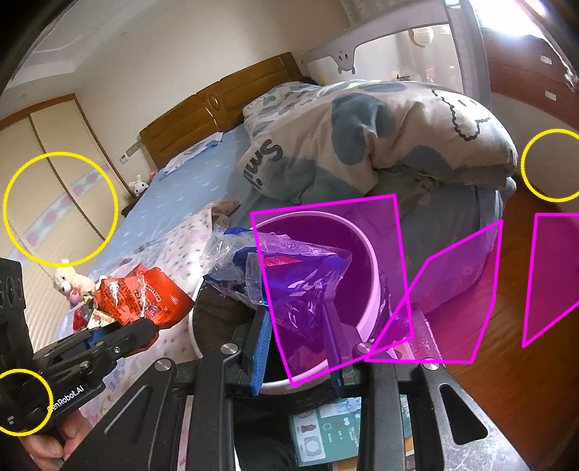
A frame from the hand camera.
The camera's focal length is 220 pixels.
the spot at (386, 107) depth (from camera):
27.1 centimetres
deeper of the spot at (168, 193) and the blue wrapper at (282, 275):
the spot at (168, 193)
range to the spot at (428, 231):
39.1 centimetres
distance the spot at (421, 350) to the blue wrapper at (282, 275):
48.5 centimetres
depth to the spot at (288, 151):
38.2 centimetres
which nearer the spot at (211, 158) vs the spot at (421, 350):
the spot at (421, 350)
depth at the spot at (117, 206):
189.4 centimetres
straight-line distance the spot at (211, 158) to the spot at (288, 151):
113.5 centimetres
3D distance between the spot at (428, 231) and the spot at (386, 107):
25.3 centimetres
